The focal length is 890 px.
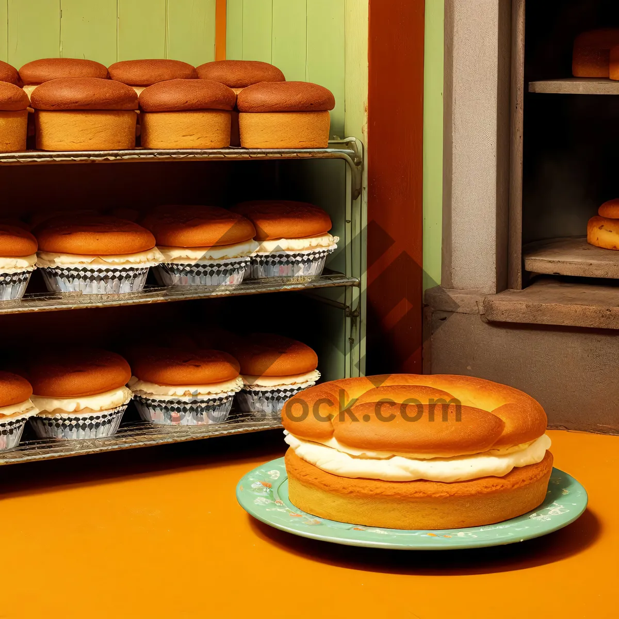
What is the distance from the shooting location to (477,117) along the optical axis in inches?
103

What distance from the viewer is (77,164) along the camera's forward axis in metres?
2.54

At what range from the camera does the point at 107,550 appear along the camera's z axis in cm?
178

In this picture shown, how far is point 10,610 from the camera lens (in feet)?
5.03

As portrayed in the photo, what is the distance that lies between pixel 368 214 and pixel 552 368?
69cm

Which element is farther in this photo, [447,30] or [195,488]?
[447,30]

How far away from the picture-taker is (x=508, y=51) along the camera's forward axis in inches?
102

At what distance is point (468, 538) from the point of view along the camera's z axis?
5.19 ft

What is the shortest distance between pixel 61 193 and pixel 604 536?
168 centimetres

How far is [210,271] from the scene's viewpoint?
2256mm

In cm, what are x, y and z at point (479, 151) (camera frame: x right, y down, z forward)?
(50, -46, 262)

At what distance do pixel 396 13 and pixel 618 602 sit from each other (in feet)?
5.51

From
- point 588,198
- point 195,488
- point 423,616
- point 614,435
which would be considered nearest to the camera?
point 423,616

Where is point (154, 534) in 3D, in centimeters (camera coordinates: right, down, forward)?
(-32, 47, 186)

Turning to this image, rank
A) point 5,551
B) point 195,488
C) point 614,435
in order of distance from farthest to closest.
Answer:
point 614,435
point 195,488
point 5,551

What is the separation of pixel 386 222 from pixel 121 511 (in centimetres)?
115

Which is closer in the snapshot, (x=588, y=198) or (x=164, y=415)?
(x=164, y=415)

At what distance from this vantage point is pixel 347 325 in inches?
97.5

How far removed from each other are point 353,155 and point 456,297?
1.96 ft

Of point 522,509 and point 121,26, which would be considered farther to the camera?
point 121,26

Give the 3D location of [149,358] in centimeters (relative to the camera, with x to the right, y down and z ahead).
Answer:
(-41, 13, 232)

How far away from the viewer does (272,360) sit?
2.36 metres

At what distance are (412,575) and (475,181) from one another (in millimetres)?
1365
